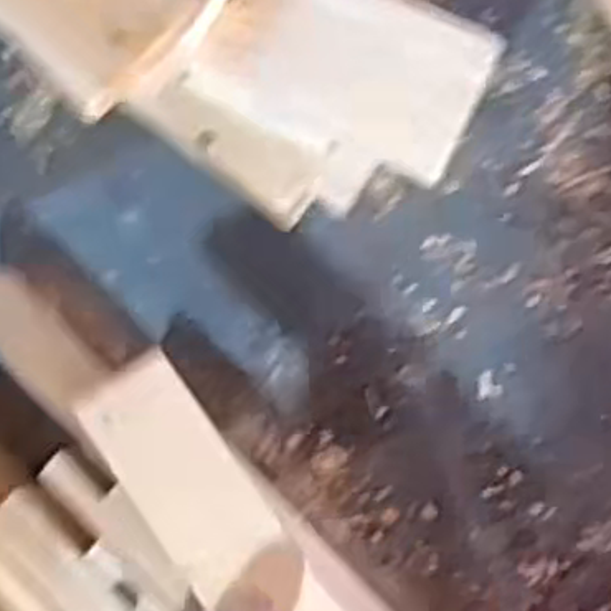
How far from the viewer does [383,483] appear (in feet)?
1.943

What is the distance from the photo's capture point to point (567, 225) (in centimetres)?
58.3

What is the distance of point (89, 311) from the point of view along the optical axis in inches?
25.33

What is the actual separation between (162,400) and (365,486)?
14.2 centimetres

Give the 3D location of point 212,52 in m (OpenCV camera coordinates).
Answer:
(-0.039, -0.110, 0.502)

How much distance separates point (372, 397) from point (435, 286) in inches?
2.68

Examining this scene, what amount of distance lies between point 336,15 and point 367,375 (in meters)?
0.193

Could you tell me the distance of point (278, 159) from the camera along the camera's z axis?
0.540m

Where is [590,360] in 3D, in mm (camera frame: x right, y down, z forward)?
(151, 29, 577)

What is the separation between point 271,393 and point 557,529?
0.555 feet

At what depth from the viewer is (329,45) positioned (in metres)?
0.495

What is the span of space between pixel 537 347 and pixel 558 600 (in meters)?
0.134

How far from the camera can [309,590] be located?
1.506 ft

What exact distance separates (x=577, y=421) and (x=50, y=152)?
0.323 m

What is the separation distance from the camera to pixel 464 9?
59.8 cm

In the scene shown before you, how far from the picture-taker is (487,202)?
0.592m

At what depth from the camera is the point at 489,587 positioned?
0.575 metres

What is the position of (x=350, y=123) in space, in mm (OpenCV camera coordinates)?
(21, -80, 499)
